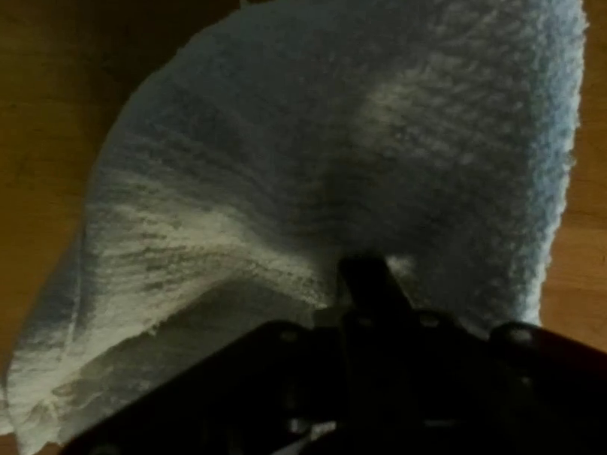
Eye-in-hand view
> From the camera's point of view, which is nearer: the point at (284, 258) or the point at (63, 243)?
point at (284, 258)
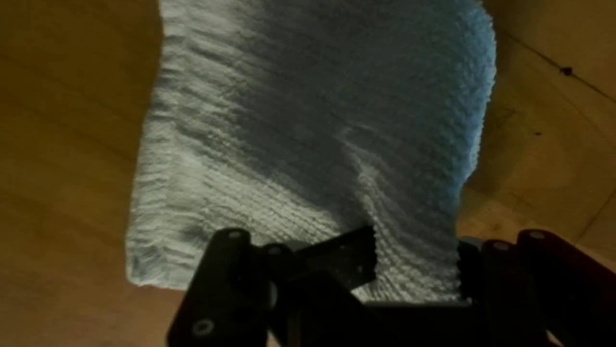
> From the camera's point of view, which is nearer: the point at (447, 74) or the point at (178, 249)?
point at (447, 74)
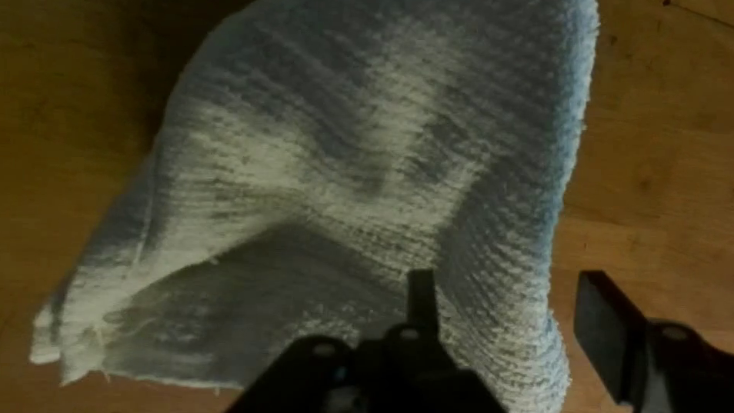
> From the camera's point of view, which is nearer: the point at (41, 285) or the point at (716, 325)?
point at (41, 285)
